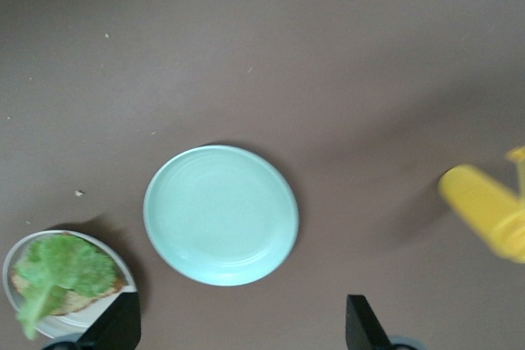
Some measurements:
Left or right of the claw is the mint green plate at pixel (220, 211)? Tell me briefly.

Looks like left.

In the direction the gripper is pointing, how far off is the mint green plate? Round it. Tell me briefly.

Roughly 12in.

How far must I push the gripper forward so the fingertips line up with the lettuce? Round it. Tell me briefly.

11in.

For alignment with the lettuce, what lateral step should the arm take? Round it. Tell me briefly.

Estimate: 10in to the left.

